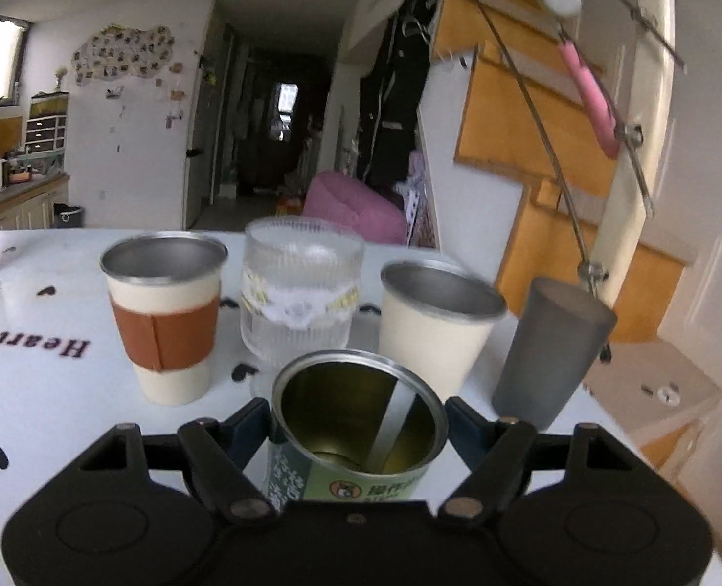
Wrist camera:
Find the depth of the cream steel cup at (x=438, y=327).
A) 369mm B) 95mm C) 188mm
C
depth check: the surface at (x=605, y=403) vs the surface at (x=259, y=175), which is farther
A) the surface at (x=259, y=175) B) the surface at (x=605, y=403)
A
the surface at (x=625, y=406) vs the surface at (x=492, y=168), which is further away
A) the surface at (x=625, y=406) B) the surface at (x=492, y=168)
B
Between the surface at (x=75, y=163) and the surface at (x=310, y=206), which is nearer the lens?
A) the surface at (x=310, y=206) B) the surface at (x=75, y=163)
A
